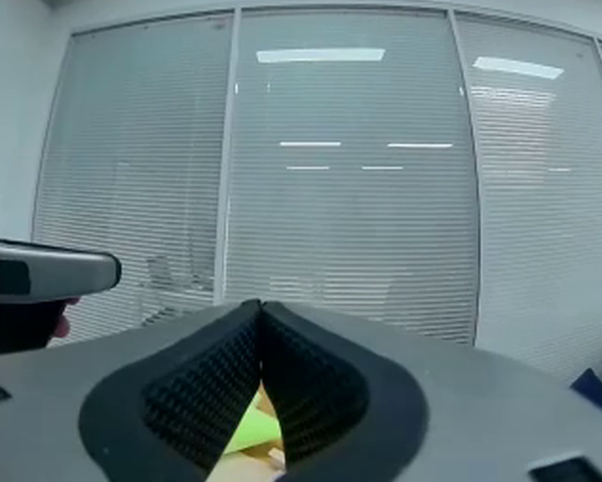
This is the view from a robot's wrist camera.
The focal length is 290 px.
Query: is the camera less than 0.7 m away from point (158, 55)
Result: no
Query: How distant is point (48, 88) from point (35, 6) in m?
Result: 0.71 m
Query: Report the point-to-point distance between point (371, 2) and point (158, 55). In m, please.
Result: 1.22 m
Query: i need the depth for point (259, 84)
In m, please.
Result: 1.23 m
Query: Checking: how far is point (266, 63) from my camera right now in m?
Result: 1.22 m
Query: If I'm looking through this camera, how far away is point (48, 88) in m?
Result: 1.22 m
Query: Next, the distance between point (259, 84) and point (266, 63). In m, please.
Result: 0.12 m
